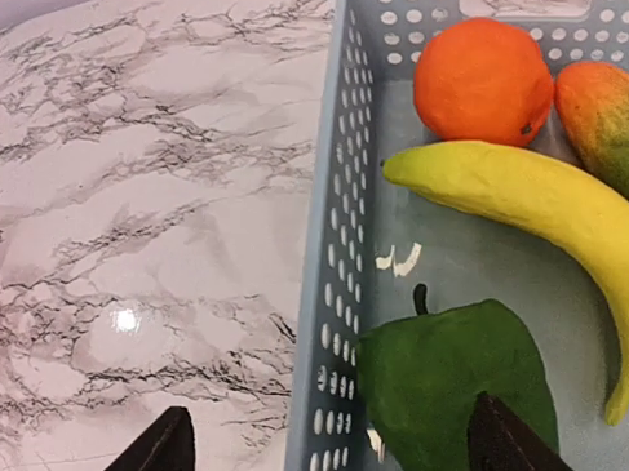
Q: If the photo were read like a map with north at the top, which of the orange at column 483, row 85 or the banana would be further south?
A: the banana
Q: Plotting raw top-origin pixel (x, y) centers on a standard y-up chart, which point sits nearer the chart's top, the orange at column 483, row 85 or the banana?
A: the banana
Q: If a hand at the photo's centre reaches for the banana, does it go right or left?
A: right
